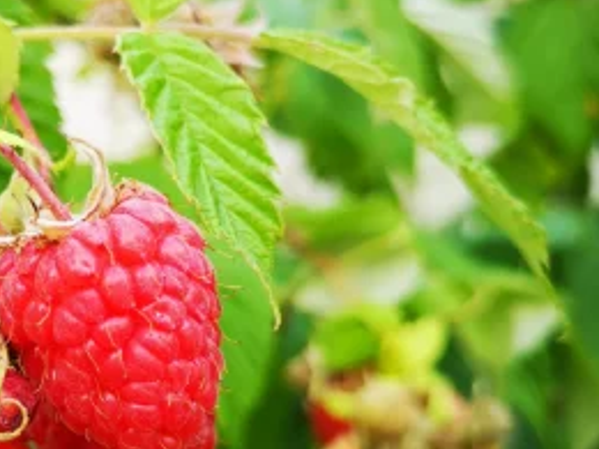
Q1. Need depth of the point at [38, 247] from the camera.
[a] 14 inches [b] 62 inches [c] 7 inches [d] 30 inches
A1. [c]

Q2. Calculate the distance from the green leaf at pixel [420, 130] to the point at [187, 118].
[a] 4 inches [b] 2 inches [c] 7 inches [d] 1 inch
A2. [d]

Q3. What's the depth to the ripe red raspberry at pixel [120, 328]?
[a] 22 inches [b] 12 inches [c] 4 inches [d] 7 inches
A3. [d]

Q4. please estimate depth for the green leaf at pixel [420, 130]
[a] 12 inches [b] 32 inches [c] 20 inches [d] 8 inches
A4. [d]

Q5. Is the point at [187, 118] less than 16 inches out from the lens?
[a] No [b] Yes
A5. [b]

